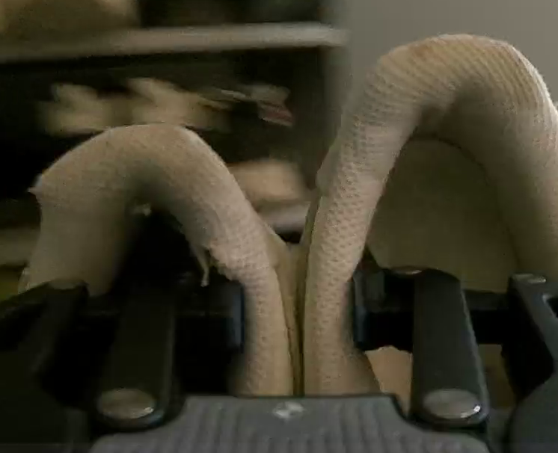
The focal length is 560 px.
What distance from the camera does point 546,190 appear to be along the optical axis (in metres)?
0.096

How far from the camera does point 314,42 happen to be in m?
0.507

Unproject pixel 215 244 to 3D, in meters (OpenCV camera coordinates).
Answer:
(-0.011, 0.003, 0.094)

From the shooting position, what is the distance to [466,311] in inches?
3.22

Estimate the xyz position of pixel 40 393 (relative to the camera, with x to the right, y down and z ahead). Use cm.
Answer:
(-2.9, 2.2, 6.4)

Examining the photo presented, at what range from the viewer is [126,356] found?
73 millimetres

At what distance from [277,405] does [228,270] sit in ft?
0.112

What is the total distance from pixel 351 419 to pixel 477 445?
0.015m

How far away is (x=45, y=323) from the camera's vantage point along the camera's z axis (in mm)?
79

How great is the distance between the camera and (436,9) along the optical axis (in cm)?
42.5

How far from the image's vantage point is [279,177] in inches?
21.22

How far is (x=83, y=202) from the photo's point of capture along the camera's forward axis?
0.302 feet

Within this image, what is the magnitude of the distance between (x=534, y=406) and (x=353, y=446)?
0.073 ft

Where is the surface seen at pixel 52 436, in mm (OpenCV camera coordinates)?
(-25, 25, 57)

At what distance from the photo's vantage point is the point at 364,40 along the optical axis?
48.8 centimetres
